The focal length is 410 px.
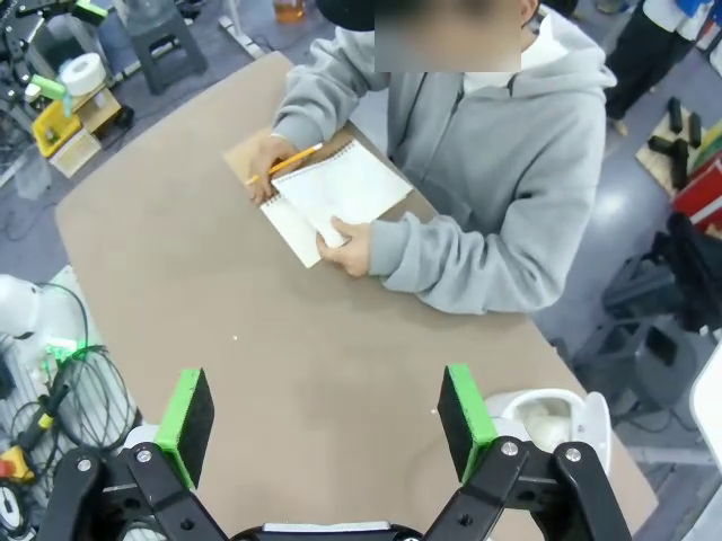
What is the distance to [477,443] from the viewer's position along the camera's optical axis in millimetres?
104

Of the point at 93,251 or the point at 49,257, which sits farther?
the point at 49,257

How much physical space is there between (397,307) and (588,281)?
1345 millimetres

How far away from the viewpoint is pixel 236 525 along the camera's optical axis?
20.92 inches

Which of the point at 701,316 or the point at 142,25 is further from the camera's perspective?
the point at 142,25

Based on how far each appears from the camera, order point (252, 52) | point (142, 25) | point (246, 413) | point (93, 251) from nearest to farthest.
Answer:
point (246, 413)
point (93, 251)
point (142, 25)
point (252, 52)

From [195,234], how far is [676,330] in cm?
145.1

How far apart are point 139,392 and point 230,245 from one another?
0.967ft

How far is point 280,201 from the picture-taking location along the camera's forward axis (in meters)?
0.684

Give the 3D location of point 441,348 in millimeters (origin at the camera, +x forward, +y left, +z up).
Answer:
(610, -121, -107)

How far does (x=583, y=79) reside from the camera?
43.0 centimetres

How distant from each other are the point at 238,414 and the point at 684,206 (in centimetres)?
216.9

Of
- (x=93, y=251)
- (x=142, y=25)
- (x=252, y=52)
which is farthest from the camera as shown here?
(x=252, y=52)

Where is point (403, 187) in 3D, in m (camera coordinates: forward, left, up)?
(0.689, -0.071, 0.156)

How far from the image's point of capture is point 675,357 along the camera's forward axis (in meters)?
1.073

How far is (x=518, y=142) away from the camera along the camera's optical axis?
1.717ft

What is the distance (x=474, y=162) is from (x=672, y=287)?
1.071m

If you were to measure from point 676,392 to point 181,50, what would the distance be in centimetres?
286.6

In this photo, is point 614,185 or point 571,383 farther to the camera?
point 614,185

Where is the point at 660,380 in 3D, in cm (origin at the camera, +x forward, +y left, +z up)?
(105.3, -97.1, -33.1)

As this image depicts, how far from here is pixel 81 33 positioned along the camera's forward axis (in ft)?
4.994

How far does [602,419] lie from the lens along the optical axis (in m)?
0.365

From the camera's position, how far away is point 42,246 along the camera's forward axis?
1622 mm
